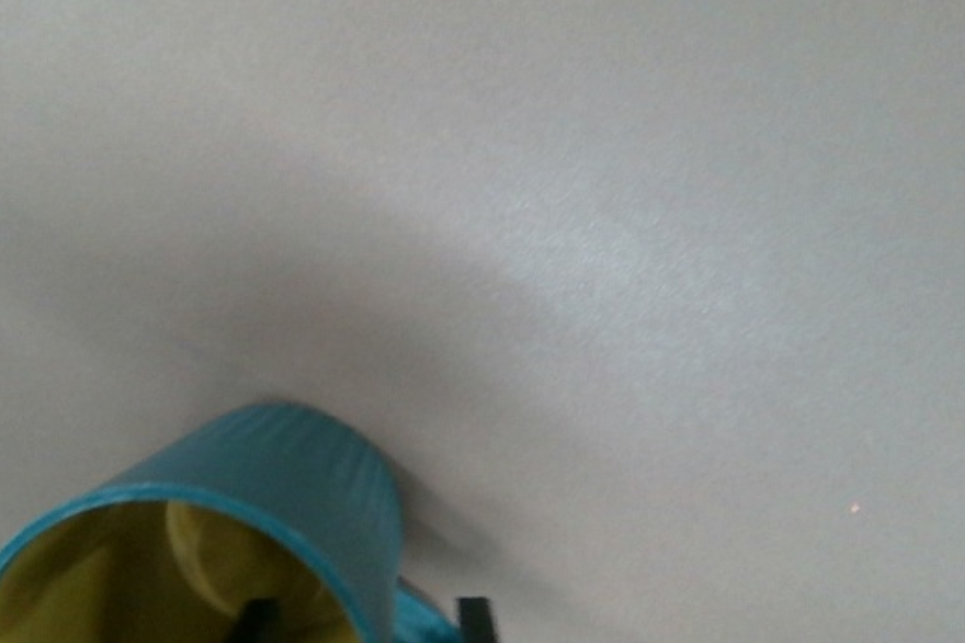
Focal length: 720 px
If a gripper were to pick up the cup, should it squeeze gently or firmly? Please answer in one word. Gently
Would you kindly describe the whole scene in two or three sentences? A blue cup with a yellowish interior sits at the lower left on a plain grey surface, partly cut off by the edge of the photo. Two dark, blurry tips show at the bottom edge, likely the gripper's fingers. The rest of the surface is mostly bare, with soft shadows, a bright sheen and a tiny pale speck on the right.
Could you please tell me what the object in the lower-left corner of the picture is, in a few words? A blue cup with a yellow inside
Give the horizontal offset in the image from the fingertips to the cup at (x=215, y=615). Tell me briefly. 0.050 metres left, more or less.
